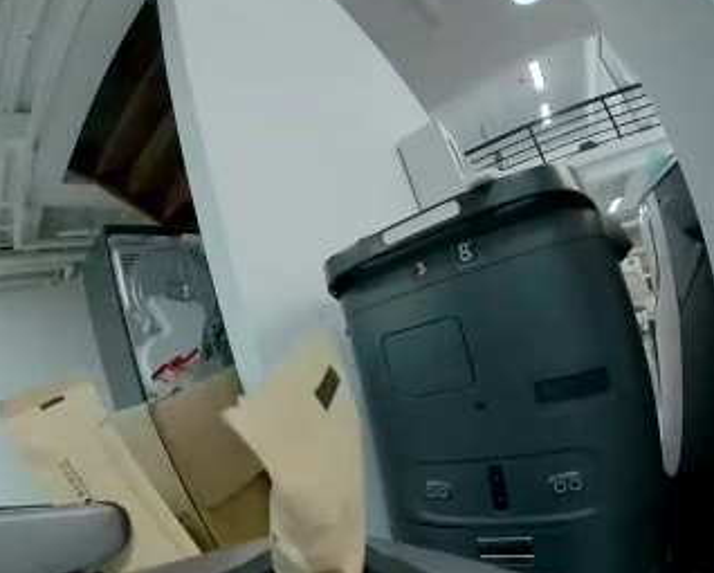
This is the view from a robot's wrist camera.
For my depth test, please say which of the surface at (310, 52) and the surface at (459, 201) is the farther object.
surface at (310, 52)

Is the surface at (587, 351) more remote from the camera than the surface at (70, 338)?
no

In three-dimensional space, how far apart are the surface at (162, 140) and the surface at (587, 351), in m? Number only.
2.19

What's the depth of the surface at (162, 140) in this frame, in m? Number only.
1.79

Distance of the surface at (378, 64) from the lens, in m? Number only.
2.50

Any idea how far the surface at (70, 338) is from the surface at (310, 52), in m? Number only.
3.10

How far is the surface at (194, 124) from where the picture was taken, in m? Number only.
0.81

Find the distance between the surface at (459, 201) and the surface at (378, 64). Report lengths in m. Number only.
2.56

